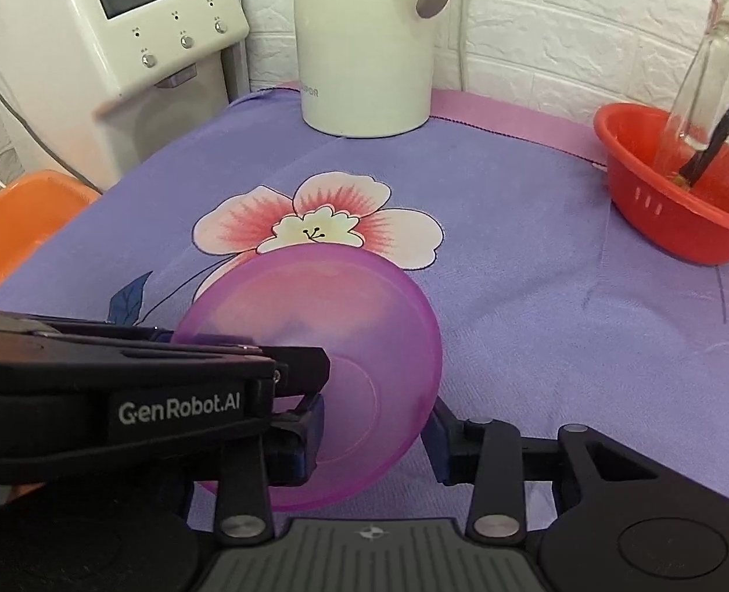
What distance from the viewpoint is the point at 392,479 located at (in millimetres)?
173

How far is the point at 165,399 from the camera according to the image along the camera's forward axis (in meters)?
0.072

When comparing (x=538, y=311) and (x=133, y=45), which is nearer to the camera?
(x=538, y=311)

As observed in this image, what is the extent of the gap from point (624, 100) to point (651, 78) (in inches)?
1.58

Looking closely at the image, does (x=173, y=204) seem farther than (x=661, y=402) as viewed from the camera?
Yes

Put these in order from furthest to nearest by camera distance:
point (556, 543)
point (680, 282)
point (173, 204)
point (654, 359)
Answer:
1. point (173, 204)
2. point (680, 282)
3. point (654, 359)
4. point (556, 543)

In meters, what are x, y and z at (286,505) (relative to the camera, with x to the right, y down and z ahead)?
(-0.025, 0.065, 0.122)

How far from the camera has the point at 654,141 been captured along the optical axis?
307mm

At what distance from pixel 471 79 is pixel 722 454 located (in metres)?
0.421

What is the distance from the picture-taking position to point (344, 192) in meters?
0.312

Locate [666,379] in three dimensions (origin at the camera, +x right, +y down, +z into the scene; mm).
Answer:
(169, 47, 197)

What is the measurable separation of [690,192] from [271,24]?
20.04 inches

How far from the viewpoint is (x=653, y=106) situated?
335 mm

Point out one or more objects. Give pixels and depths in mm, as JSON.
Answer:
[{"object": "flowered cloth", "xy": [548, 277], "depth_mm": 251}]

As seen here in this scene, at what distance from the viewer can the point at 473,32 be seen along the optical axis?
381 mm

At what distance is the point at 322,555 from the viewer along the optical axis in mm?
51

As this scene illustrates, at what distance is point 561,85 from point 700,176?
191 millimetres

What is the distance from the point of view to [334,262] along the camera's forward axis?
0.148 m
